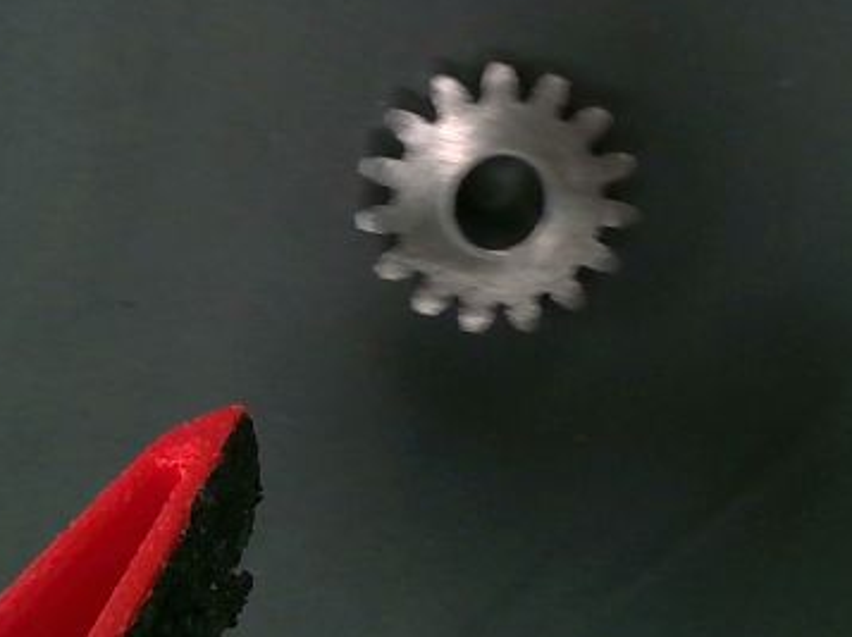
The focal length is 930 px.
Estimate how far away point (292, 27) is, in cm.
15.3
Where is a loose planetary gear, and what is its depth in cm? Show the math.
Position in the image: (499, 201)
Endpoints: (409, 110), (582, 282)
Apparent span = √((582 − 409)² + (282 − 110)²) = 244 px
Actual span ≈ 4.4 cm
Distance from the camera = focal length × actual span / apparent span = 930 × 4.4 / 244 = 16.8 cm
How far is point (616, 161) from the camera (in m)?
0.160
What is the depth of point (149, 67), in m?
0.152
